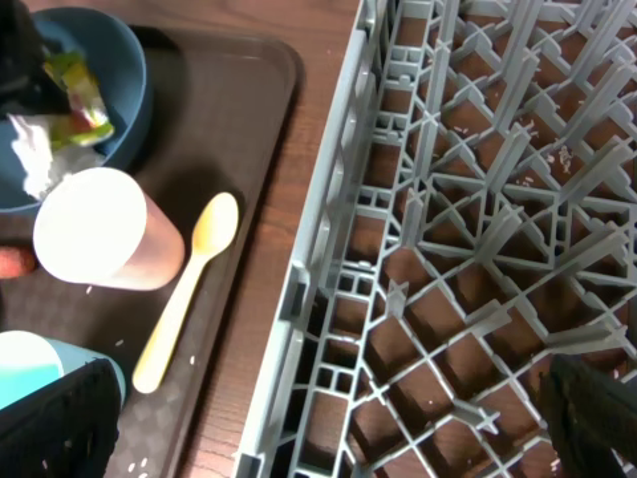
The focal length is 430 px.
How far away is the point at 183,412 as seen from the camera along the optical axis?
0.305 meters

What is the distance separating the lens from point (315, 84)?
0.382 meters

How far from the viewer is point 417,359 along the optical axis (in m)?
0.286

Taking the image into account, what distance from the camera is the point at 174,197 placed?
36.5 cm

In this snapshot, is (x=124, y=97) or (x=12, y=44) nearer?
(x=12, y=44)

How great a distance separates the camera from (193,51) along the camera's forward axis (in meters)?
0.414

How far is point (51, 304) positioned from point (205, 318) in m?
0.134

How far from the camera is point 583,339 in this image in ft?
0.822

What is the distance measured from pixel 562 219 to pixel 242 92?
0.930ft

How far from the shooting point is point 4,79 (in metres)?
0.281

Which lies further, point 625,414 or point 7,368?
point 7,368

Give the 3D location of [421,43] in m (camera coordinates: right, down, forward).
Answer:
(0.088, -0.168, 0.366)

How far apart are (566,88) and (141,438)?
415 millimetres

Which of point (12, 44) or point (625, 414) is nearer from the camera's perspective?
point (625, 414)

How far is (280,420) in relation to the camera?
23.3 centimetres

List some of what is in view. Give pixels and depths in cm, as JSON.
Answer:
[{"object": "grey dishwasher rack", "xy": [539, 199], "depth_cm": 31.0}]

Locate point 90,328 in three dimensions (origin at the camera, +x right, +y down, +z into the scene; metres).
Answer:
(-0.179, 0.070, 0.338)

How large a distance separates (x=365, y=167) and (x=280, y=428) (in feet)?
0.640
